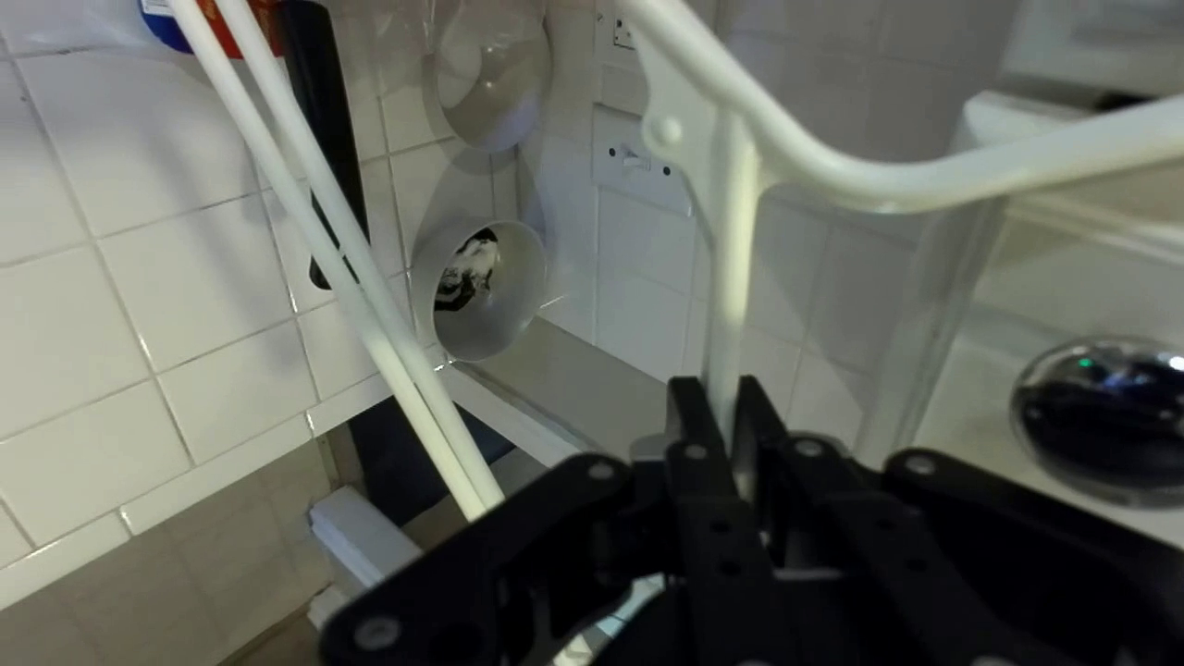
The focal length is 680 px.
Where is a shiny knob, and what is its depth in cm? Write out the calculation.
Position in the image: (1106, 421)
Endpoints: (1096, 337), (1096, 495)
Size in the image = 495 - 337 = 158 px
Physical size: about 2.7 cm
Depth = focal length * physical size / size in the image = 680 * 2.7 / 158 = 11.6 cm
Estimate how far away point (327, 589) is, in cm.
215.6
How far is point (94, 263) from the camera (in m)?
0.452
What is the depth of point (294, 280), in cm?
56.4
